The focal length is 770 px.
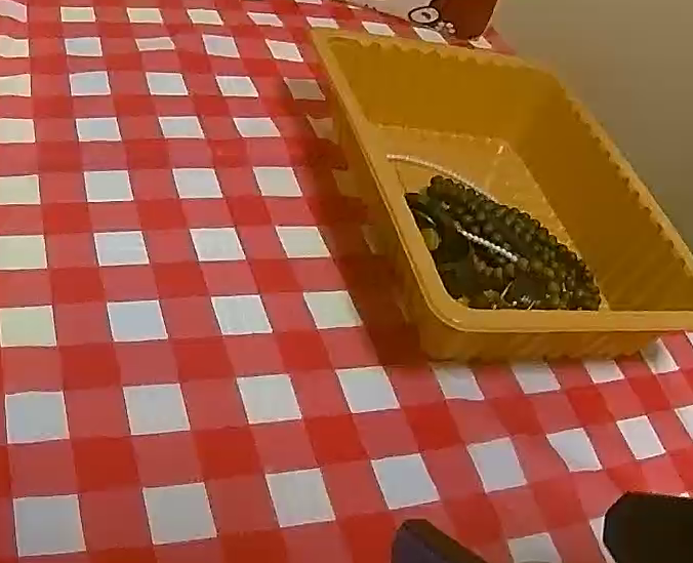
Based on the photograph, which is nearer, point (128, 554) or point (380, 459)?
point (128, 554)

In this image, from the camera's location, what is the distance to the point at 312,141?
0.536 meters

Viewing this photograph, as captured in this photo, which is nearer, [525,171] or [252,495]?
[252,495]

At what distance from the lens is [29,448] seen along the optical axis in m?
0.307

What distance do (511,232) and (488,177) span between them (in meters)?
0.102

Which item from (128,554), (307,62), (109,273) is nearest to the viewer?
(128,554)

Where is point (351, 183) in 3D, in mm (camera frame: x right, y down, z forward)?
(4, -67, 517)

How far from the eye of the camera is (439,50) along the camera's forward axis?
555mm

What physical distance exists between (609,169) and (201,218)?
29.1cm

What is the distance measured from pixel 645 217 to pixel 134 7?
0.439 meters

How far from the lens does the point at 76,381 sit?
34.0 centimetres

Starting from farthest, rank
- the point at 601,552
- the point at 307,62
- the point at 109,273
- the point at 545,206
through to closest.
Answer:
the point at 307,62, the point at 545,206, the point at 109,273, the point at 601,552

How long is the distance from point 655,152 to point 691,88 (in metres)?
0.150

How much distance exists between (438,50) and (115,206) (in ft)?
0.888

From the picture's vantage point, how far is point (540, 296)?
0.441 m

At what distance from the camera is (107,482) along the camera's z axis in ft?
1.013

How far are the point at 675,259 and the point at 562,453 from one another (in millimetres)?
158

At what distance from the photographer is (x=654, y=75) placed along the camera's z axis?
1.224 m

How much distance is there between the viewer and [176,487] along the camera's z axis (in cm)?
31.8

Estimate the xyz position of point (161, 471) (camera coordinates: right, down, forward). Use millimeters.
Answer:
(-80, 83, 322)

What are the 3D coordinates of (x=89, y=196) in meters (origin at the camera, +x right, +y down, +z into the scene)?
(-0.151, -0.052, 0.437)

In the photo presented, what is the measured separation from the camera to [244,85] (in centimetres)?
56.5

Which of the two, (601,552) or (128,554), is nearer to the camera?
(128,554)
